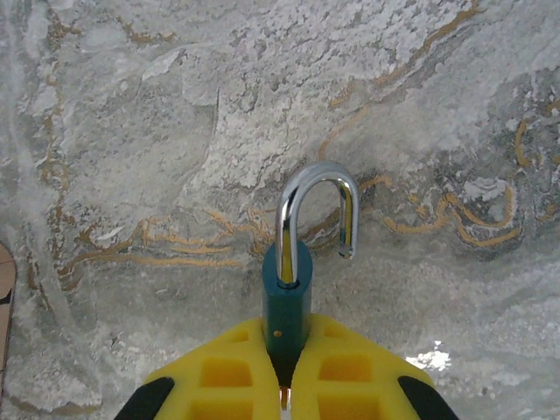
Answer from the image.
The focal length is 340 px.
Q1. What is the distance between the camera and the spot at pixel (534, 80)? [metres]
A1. 0.094 m

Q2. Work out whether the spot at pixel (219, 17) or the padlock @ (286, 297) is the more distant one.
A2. The spot at pixel (219, 17)

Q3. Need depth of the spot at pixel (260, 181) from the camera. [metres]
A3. 0.107 m

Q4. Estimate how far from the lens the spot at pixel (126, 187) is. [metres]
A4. 0.113 m

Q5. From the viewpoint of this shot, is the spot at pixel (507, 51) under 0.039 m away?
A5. Nope

